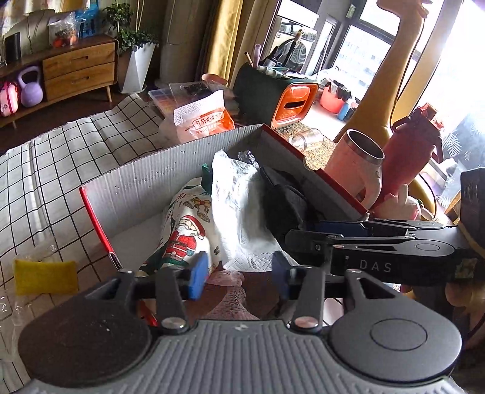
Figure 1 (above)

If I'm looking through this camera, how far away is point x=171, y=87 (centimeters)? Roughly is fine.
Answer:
About 48 centimetres.
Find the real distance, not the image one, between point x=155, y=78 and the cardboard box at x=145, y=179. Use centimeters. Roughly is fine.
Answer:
Around 173 centimetres.
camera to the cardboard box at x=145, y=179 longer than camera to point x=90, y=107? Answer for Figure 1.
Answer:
no
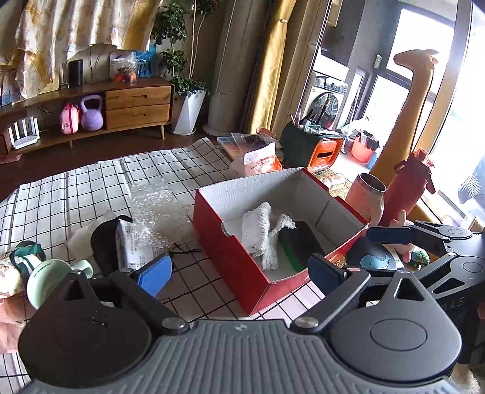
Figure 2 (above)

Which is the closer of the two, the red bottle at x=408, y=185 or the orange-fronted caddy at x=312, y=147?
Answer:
The red bottle, by the look of it.
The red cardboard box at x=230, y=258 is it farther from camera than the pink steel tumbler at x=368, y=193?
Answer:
no
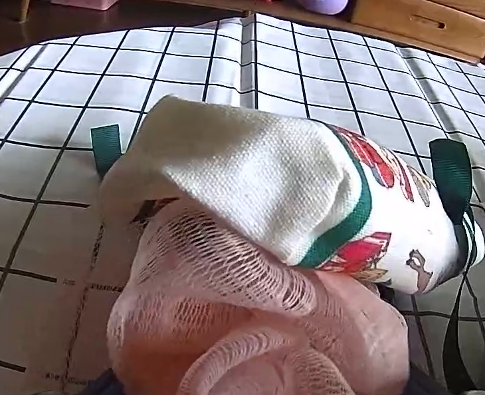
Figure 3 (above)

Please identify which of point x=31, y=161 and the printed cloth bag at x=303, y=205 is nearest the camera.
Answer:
The printed cloth bag at x=303, y=205 is closer to the camera.
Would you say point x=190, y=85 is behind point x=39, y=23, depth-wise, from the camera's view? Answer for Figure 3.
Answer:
no
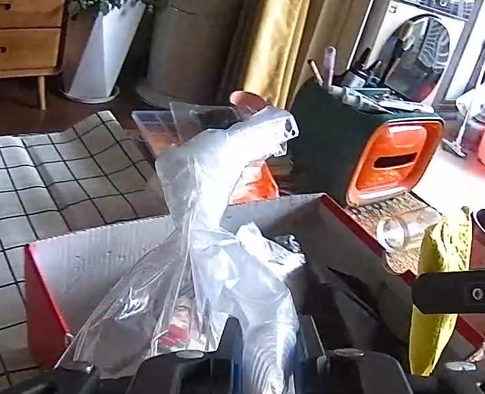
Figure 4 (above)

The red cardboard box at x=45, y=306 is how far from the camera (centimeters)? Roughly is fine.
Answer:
The red cardboard box at x=45, y=306 sits about 29 centimetres away.
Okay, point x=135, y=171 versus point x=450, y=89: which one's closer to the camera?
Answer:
Point x=135, y=171 is the nearer one.
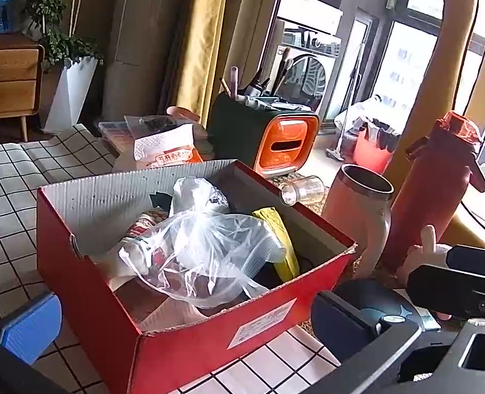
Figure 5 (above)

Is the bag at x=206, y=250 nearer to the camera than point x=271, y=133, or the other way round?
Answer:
Going with the bag at x=206, y=250.
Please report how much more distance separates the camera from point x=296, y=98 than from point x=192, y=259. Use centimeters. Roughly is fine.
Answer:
By about 192 centimetres.
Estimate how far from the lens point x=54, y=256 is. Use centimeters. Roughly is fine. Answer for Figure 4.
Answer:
Roughly 33 centimetres from the viewpoint.
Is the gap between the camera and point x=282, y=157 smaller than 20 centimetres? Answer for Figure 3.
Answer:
yes
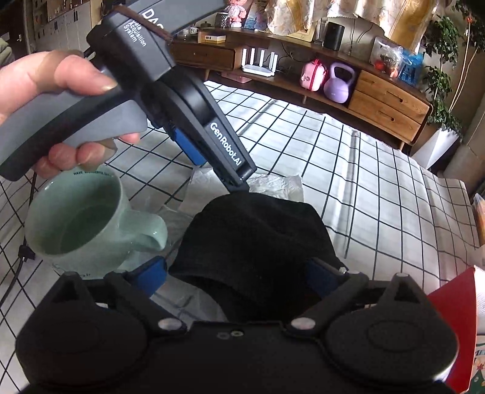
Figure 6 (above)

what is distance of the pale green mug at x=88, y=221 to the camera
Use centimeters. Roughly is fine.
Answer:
Around 17 centimetres.
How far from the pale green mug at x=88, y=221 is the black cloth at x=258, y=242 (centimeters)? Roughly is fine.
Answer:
The distance is about 15 centimetres.
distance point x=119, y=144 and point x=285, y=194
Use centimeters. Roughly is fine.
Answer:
approx 23 centimetres
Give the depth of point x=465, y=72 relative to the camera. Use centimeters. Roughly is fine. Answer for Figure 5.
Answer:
I'd estimate 102 centimetres.
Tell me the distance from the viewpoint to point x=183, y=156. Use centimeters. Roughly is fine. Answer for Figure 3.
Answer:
11 centimetres, roughly.
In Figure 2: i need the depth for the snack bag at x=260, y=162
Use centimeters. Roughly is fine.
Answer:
I'd say 55 centimetres.
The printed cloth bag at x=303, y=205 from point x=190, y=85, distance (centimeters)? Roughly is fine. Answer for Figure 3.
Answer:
Just about 25 centimetres.
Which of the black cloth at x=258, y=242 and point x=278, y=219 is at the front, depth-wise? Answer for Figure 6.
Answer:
I'd say the black cloth at x=258, y=242.
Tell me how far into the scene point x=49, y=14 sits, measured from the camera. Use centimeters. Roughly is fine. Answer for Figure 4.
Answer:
Approximately 148 centimetres.
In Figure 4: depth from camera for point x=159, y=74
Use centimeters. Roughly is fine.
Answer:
I'd estimate 189 centimetres.
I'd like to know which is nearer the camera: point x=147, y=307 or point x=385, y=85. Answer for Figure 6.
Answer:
The closer one is point x=147, y=307.
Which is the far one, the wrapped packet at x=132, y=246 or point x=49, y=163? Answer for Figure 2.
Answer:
Point x=49, y=163, it's more distant.
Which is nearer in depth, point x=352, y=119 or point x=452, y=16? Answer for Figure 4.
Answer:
Looks like point x=352, y=119.
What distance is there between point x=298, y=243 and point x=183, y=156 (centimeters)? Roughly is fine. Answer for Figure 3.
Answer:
Around 3 centimetres, point to point.
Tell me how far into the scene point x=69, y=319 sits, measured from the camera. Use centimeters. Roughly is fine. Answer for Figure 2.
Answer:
Close to 5 centimetres.
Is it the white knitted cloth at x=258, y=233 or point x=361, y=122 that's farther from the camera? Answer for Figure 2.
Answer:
That's point x=361, y=122.
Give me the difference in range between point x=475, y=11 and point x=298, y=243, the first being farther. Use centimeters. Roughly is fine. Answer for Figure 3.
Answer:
It's 130 centimetres deeper.
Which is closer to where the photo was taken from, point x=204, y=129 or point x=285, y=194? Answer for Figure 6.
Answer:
Closer: point x=204, y=129
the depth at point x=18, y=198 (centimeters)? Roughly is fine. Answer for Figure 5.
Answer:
Somewhere near 48 centimetres.
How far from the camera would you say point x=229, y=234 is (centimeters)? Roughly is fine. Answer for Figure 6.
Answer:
Point x=229, y=234 sits about 15 centimetres away.
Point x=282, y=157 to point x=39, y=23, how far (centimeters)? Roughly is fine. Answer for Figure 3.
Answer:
~168 centimetres
